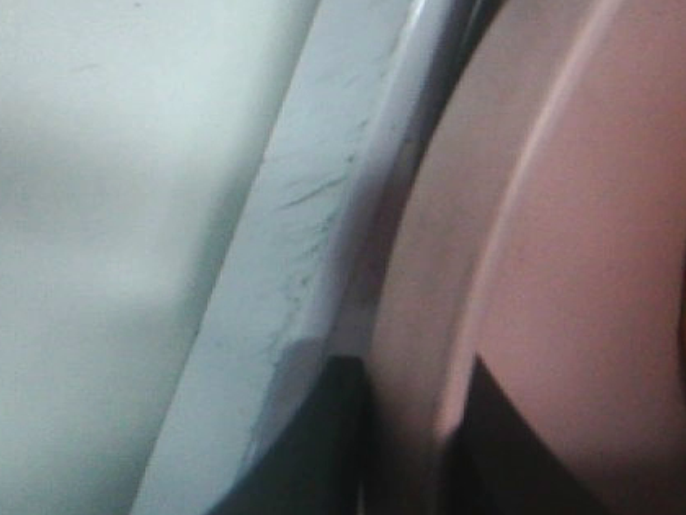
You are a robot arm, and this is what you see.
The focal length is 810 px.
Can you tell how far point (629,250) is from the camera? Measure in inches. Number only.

6.4

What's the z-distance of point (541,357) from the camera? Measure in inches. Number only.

6.2

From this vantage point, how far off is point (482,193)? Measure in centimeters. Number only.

9.5

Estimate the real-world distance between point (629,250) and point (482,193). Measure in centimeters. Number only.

8.1

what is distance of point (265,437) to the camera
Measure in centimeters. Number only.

13.7

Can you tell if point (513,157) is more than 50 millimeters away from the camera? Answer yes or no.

yes

